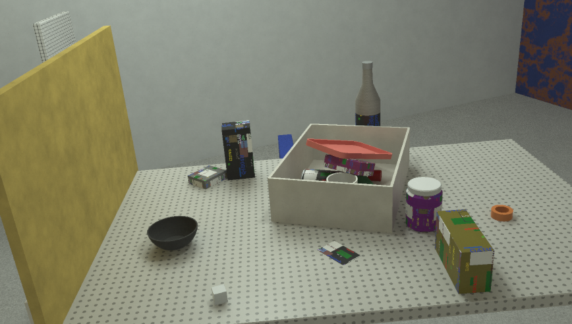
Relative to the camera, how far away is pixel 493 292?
1.034m

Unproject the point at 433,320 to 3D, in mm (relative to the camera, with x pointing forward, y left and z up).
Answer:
(2312, -634, -681)

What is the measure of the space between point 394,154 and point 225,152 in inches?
19.67

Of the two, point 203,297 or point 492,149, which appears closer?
point 203,297

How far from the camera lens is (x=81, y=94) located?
1251 mm

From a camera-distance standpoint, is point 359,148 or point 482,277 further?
point 359,148

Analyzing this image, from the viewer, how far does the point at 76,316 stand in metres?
1.053

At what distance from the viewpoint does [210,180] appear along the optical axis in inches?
61.28

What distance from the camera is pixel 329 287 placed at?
108.5 cm

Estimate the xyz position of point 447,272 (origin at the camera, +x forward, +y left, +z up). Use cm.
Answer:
(110.0, -33.1, -22.6)

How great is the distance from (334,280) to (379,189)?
0.244 m

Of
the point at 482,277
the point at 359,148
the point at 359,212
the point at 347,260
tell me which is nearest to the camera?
the point at 482,277

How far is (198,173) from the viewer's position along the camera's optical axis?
1592 mm

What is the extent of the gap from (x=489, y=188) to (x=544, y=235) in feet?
0.811

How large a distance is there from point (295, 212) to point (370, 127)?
0.420 m

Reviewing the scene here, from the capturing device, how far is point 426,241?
1217mm

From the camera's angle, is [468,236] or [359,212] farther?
[359,212]

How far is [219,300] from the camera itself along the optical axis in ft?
3.462

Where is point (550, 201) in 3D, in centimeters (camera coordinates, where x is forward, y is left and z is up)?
(134.6, -66.3, -9.9)

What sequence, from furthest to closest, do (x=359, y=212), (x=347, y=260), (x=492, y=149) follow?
(x=492, y=149) > (x=359, y=212) > (x=347, y=260)

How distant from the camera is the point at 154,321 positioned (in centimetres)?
102.4

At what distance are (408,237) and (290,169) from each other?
1.247 feet

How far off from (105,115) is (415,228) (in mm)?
845
